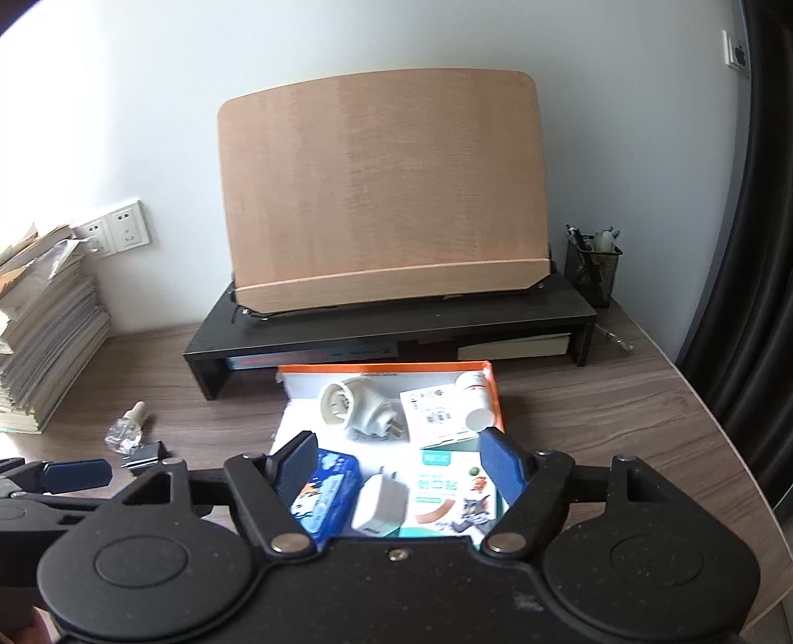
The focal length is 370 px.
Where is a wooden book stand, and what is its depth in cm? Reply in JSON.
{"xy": [387, 197], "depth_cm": 39.6}
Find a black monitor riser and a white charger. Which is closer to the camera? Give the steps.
Black monitor riser: at (391, 326), depth ≈ 39.8 cm
White charger: at (378, 502), depth ≈ 25.8 cm
Comparison: 25.8 < 39.8
Closer: white charger
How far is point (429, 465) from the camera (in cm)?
29.8
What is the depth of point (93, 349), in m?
0.550
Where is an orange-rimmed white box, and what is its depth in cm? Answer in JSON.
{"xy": [488, 376], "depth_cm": 36.0}
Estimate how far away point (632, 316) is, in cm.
64.6
